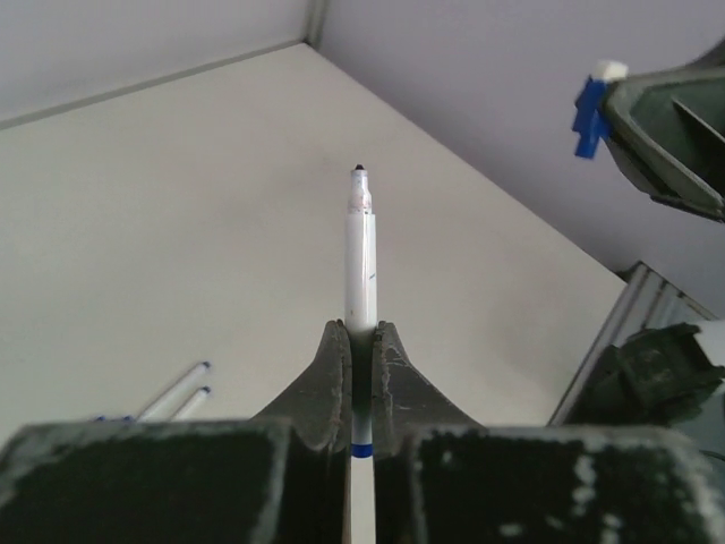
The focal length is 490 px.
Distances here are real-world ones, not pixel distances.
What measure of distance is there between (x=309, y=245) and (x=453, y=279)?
193mm

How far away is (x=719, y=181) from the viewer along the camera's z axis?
0.228m

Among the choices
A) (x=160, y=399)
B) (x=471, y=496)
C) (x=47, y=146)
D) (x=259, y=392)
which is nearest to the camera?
(x=471, y=496)

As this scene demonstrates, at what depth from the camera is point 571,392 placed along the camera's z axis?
0.577 m

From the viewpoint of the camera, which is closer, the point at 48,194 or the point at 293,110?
the point at 48,194

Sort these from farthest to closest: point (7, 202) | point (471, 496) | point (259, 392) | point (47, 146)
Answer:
1. point (47, 146)
2. point (7, 202)
3. point (259, 392)
4. point (471, 496)

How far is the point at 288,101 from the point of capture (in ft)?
2.580

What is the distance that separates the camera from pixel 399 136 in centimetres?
81.1

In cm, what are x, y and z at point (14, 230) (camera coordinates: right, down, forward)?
(-36.7, -4.4, 51.4)

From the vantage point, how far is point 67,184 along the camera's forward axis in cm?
57.0

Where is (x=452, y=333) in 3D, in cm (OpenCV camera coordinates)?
(10.9, 7.5, 58.7)

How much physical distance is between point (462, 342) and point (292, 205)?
28.1 cm

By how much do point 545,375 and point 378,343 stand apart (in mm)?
527

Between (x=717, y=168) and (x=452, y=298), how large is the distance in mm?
405

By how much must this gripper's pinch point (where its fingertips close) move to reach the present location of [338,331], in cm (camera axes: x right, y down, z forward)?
(-0.7, -0.2, -1.9)

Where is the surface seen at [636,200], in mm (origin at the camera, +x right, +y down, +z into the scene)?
(418, -110, 732)

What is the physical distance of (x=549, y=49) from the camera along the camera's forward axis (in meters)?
0.702

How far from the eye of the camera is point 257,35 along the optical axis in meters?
0.855

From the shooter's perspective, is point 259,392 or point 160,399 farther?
point 259,392

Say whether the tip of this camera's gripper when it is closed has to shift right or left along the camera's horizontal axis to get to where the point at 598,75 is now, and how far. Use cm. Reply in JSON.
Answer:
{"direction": "right", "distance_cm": 10.4}

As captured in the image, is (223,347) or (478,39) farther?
(478,39)

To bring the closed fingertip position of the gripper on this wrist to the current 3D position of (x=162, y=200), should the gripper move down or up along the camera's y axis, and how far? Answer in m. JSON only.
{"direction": "up", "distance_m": 0.105}

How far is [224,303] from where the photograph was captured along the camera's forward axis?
1.732 feet

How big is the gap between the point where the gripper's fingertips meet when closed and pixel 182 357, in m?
0.379

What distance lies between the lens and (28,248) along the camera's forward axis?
1.659 ft

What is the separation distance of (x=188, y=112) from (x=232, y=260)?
0.277 metres

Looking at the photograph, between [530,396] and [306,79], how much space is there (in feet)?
2.047
